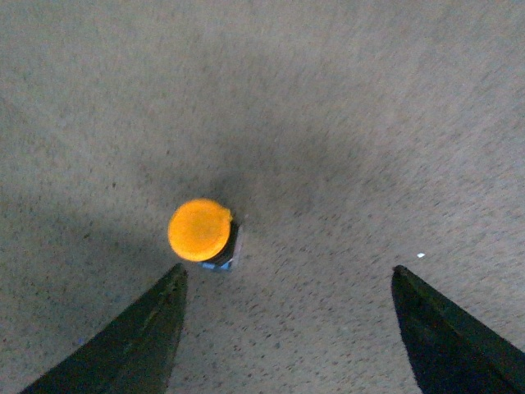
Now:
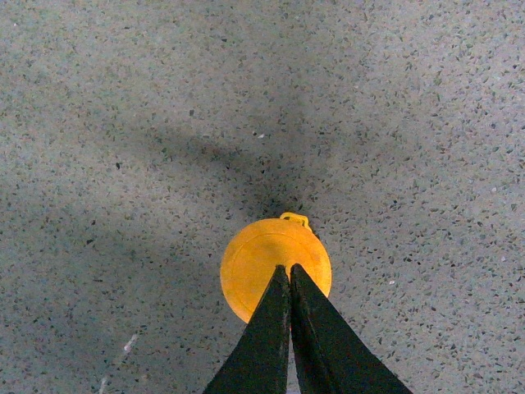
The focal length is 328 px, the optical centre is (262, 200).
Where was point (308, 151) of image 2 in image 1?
[238, 174]
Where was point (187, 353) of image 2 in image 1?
hidden
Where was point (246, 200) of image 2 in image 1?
hidden
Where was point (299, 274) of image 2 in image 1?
on the gripper
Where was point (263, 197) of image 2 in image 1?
hidden
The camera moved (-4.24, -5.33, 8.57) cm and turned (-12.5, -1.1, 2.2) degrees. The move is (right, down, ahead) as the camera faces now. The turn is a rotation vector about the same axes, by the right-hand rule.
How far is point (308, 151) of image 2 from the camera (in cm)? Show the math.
In image 1: (238, 174)
Lens distortion: small
With the camera's turn undone = (238, 174) rotated by (12.5, 1.1, -2.2) degrees = (241, 100)
Shift in x = 241 - 308 = -67 px
Pixels from centre = 241 - 262 = -21 px
Depth = (focal length × move right - pixels from centre × move ahead) / shift = (328 × (-4.24) - (-21) × 8.57) / (-67) = (-1390.72 - (-179.97)) / (-67) = -1210.75 / (-67) = 18.1 cm
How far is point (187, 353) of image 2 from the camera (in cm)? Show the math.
In image 1: hidden, so can't triangulate
Estimated depth ≈ 17.6 cm
